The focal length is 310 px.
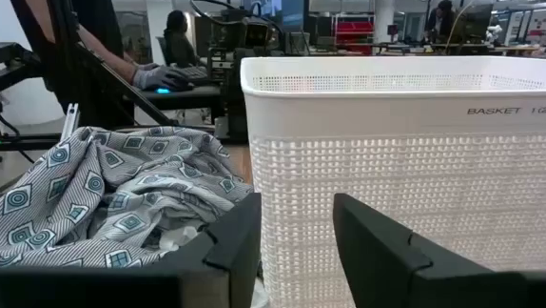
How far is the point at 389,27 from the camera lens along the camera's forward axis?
16.498ft

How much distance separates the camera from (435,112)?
163mm

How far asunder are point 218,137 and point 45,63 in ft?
1.516

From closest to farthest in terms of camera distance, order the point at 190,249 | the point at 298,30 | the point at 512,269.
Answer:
the point at 190,249 < the point at 512,269 < the point at 298,30

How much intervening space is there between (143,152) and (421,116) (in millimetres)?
257

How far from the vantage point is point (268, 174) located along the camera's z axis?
0.175m

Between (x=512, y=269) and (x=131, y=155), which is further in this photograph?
(x=131, y=155)

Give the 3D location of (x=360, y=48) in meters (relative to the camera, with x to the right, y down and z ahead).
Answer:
(1.461, -1.775, 5.175)

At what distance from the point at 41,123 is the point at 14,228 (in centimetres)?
428.0

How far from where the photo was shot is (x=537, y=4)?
4454 mm

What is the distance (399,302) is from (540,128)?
0.560ft

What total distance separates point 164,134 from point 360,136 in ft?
0.819

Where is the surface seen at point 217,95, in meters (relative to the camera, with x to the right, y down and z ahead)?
(-0.201, -0.209, 1.107)

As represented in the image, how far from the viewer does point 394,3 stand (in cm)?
494.0

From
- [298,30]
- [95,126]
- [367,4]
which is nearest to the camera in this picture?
[95,126]

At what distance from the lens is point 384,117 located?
0.163m

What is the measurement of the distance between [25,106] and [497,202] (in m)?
4.384

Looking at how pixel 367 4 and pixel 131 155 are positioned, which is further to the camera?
pixel 367 4

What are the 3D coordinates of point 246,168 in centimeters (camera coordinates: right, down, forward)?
(-5.2, 2.8, 61.3)

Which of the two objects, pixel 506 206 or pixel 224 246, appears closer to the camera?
pixel 224 246

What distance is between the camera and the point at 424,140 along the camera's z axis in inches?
6.72

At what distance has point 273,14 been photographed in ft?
3.839

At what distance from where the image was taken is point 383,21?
503.1cm
